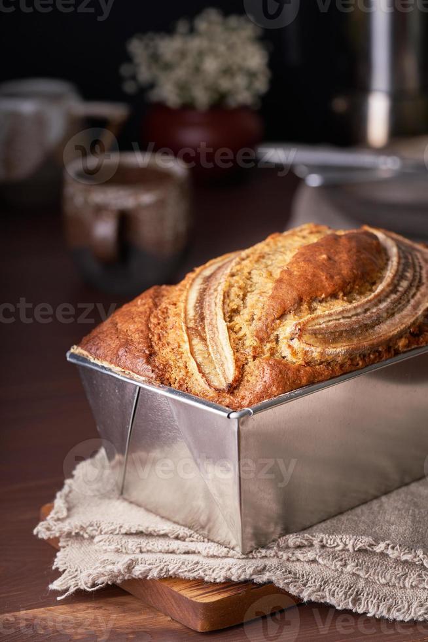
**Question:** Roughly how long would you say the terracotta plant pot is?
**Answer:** It comes to about 0.106 metres.

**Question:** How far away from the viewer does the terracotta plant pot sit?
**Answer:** It's roughly 1.245 metres from the lens.

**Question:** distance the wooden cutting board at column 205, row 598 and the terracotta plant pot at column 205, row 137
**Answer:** It comes to 0.607 metres.

